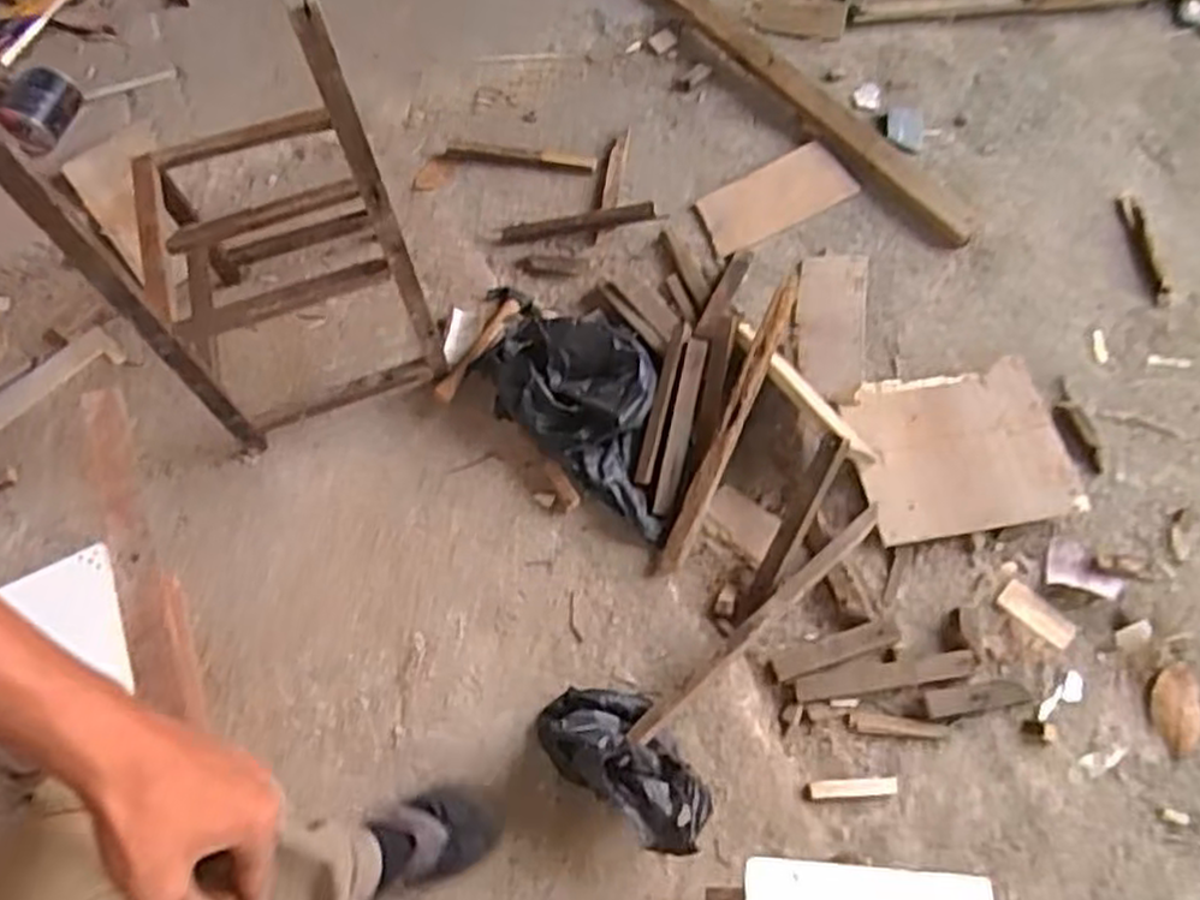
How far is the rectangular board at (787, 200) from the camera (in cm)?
157.2
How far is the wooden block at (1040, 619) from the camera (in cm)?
117.3
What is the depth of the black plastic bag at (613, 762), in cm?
106.3
